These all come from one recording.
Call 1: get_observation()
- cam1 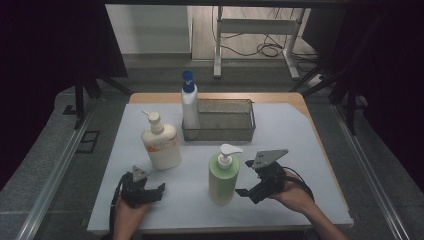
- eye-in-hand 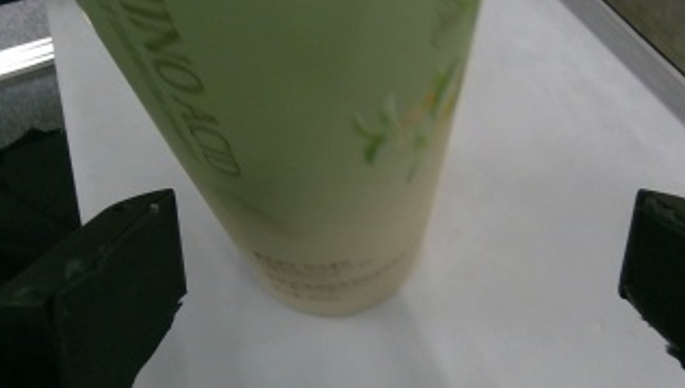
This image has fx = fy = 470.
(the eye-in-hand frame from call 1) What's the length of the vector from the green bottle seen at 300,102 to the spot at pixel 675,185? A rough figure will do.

About 0.21 m

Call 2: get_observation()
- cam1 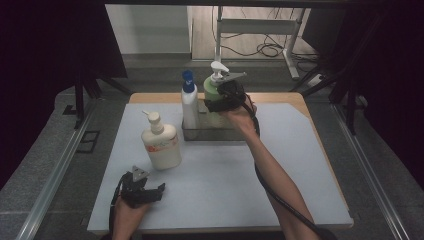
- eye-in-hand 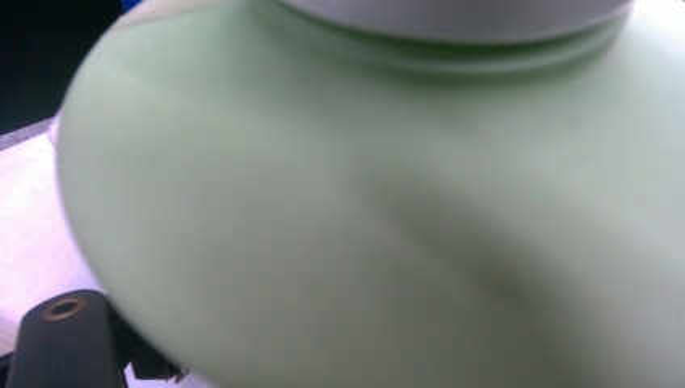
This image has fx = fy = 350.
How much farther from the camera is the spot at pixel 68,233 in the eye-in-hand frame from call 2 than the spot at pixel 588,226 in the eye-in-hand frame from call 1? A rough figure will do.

0.09 m

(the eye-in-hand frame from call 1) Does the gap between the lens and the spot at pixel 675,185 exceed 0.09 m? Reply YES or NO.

YES

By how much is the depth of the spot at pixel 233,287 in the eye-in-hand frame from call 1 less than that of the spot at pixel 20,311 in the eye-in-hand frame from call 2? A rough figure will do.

0.05 m

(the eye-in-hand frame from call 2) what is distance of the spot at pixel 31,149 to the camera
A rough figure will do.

About 0.35 m

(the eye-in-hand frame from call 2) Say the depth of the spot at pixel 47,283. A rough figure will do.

About 0.27 m

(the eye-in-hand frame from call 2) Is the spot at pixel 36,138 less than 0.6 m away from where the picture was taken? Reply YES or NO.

YES

